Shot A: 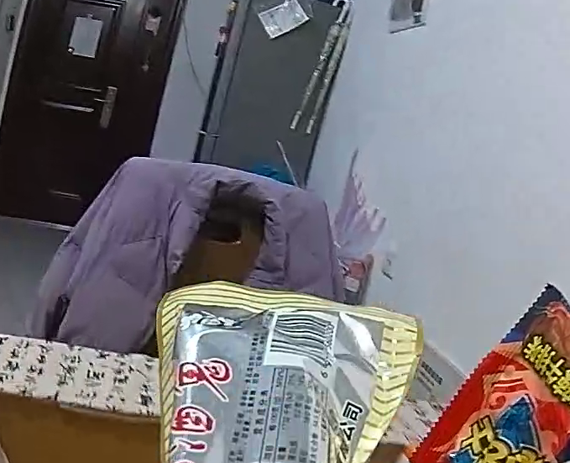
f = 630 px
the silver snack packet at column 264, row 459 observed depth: 0.14 m
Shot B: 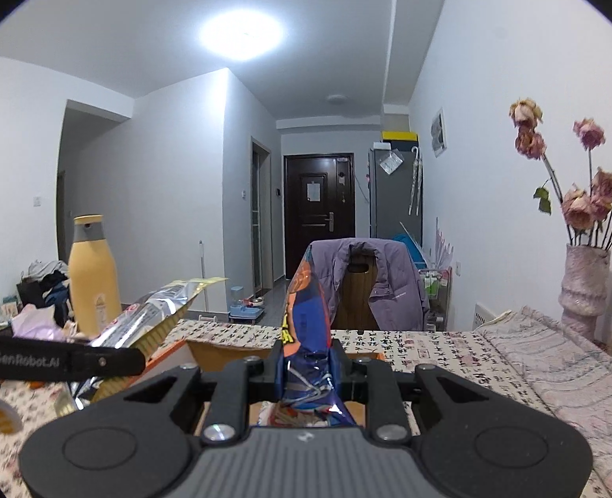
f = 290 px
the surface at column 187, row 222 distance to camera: 2.89 m
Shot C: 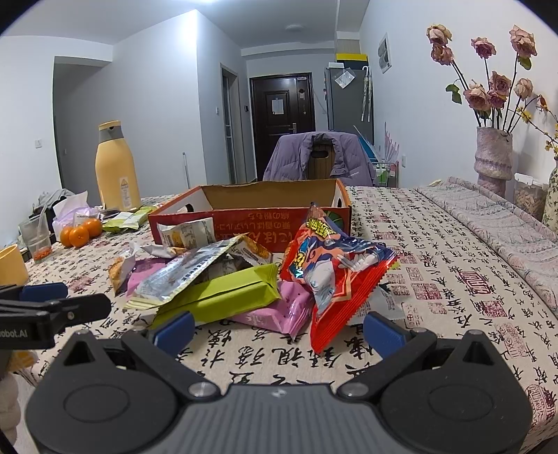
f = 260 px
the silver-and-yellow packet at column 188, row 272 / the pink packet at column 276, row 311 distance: 0.10 m
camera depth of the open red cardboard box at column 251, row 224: 0.38 m
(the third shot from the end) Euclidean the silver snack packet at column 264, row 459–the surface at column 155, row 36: 4.85 m
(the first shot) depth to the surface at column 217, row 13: 4.66 m
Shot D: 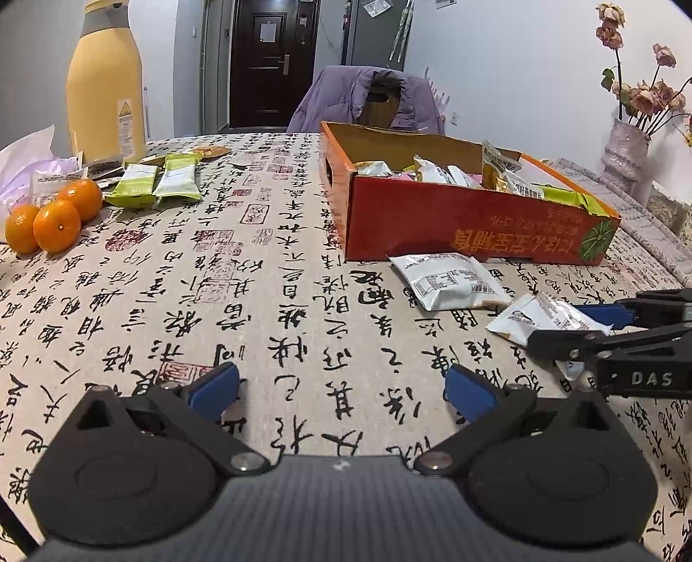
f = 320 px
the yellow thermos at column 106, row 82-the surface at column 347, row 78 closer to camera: the yellow thermos at column 106, row 82
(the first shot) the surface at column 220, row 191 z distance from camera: 1.24 m
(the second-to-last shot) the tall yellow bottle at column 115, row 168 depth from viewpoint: 0.66 m
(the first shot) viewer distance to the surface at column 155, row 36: 4.62 m
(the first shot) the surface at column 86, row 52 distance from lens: 4.51 m
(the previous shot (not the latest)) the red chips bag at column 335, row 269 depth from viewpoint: 0.21 m
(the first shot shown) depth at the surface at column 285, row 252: 1.24 m
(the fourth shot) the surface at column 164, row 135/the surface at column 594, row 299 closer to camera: the surface at column 594, row 299
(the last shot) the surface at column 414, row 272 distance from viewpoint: 0.23 m
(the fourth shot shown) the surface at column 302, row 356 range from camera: 0.17 m
